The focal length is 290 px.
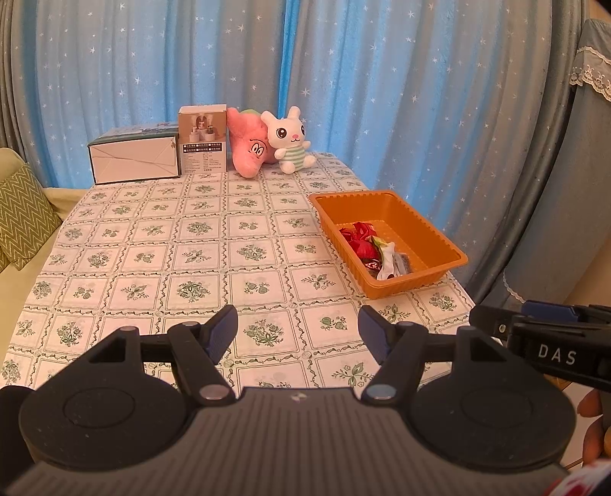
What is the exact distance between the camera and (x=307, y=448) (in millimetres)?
44

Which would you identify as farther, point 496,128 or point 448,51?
point 496,128

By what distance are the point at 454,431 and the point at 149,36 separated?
3.993 ft

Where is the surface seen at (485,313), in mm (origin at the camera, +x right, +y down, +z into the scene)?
(127, 49, 158)

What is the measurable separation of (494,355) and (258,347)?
32.8 centimetres

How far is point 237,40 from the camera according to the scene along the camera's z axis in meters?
0.786

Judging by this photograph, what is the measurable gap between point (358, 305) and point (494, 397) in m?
0.391

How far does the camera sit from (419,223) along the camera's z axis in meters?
0.545

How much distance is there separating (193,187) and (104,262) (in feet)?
1.076

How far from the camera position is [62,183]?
109.4 centimetres

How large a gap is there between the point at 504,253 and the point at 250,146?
127.4 centimetres

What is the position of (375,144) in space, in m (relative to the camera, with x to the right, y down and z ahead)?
(0.302, -0.378, 1.043)

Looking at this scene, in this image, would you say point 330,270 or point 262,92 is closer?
point 330,270

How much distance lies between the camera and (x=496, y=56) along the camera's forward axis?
2.460 ft

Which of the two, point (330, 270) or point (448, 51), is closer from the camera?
point (330, 270)

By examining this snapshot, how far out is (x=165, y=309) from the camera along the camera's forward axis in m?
0.386

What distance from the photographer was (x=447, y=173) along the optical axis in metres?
1.107

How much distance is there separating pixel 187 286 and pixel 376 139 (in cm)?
90.1

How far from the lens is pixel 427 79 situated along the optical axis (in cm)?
82.9

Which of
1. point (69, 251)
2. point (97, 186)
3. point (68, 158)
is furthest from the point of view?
point (68, 158)

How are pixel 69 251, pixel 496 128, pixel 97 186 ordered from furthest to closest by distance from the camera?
pixel 496 128 > pixel 97 186 > pixel 69 251

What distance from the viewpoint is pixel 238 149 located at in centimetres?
76.6

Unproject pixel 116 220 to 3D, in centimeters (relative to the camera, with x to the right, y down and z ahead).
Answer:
(-40.9, -4.7, 55.0)
